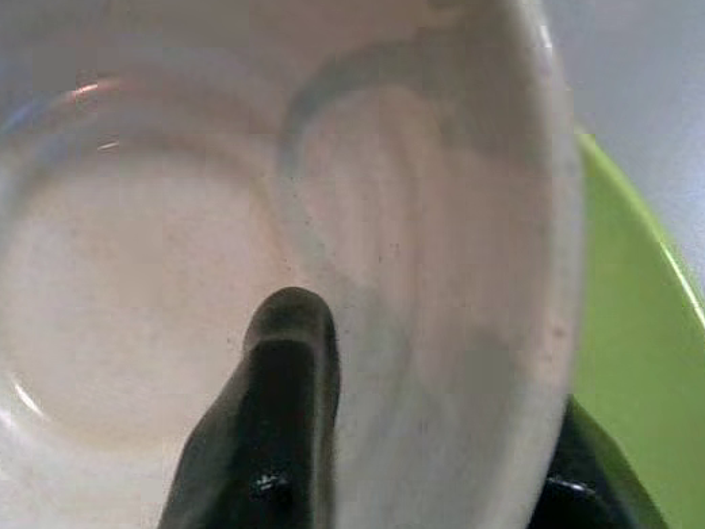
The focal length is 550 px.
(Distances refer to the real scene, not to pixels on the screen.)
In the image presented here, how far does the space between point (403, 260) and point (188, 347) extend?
0.163ft

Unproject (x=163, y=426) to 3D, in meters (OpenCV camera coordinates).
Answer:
(-0.039, 0.033, 0.110)

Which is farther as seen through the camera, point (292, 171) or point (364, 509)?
point (292, 171)

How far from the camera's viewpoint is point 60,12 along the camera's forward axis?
104 mm

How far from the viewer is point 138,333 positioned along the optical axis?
0.371ft

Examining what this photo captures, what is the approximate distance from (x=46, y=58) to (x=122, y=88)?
0.61 inches

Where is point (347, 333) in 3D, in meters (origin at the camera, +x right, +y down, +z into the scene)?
(-0.001, 0.013, 0.099)

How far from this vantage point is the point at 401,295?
92 mm

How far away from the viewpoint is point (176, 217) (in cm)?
11.5

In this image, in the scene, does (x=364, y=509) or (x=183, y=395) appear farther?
(x=183, y=395)

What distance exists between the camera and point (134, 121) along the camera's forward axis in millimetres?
114

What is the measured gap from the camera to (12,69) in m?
0.109

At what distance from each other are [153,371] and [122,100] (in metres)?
0.057

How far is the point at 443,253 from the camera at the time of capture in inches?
3.18

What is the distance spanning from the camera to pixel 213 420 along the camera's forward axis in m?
0.067

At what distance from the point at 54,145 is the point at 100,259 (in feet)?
0.086

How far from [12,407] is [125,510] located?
34 millimetres

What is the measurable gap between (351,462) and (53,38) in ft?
0.324

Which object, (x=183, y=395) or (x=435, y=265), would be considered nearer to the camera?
(x=435, y=265)

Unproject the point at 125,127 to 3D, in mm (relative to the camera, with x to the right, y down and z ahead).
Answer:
(-48, -29, 115)

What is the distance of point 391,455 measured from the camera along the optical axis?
8.0 centimetres
